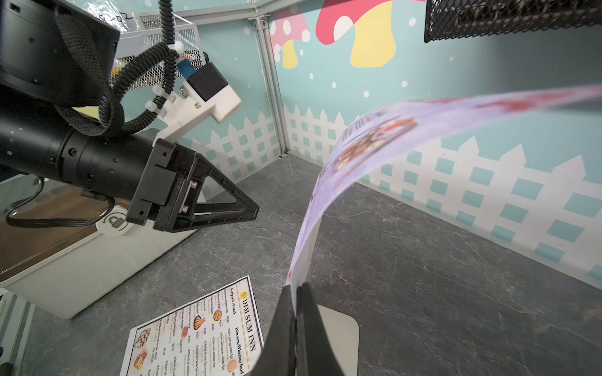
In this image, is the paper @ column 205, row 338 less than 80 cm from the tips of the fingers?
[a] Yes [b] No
a

